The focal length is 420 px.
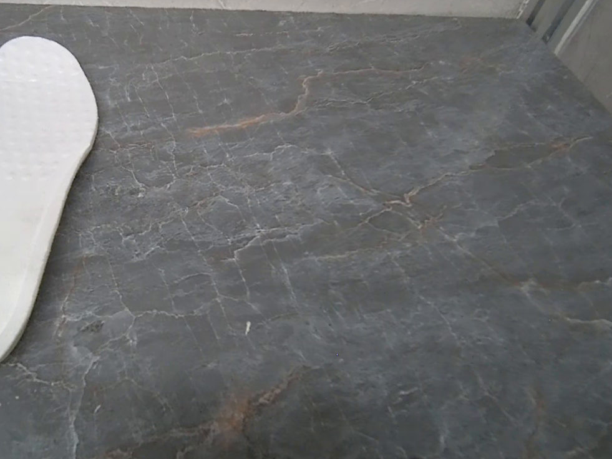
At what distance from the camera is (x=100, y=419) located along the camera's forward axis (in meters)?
0.147

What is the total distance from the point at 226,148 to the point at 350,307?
0.385 feet

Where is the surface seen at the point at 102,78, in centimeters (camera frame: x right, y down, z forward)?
(-14.6, -10.2, 27.8)

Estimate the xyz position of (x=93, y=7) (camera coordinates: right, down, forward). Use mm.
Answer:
(-184, -182, 335)

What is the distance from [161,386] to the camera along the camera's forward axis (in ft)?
0.528

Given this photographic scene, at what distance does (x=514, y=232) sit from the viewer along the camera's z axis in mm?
260

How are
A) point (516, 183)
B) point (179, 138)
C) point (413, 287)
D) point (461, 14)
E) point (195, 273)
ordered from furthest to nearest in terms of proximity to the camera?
1. point (461, 14)
2. point (516, 183)
3. point (179, 138)
4. point (413, 287)
5. point (195, 273)

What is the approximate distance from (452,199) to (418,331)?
9.0 centimetres

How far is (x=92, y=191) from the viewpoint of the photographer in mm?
214

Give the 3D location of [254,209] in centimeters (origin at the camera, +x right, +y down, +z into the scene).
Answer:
(-3.0, -1.0, 23.1)

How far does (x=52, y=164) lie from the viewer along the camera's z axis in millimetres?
209

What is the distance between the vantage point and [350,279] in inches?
8.50

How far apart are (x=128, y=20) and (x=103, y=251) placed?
23.1 cm

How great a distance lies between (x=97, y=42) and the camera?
30.5 centimetres

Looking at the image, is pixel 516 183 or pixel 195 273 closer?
pixel 195 273

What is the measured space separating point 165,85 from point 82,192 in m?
0.109

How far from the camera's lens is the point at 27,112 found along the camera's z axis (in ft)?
0.767

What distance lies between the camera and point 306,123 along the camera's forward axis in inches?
11.31

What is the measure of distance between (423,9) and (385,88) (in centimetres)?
16.5

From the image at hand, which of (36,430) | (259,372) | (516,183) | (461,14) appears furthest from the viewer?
(461,14)

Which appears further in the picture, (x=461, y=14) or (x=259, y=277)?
(x=461, y=14)

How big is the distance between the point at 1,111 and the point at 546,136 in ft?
1.158

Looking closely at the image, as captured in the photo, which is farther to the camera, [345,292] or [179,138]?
[179,138]
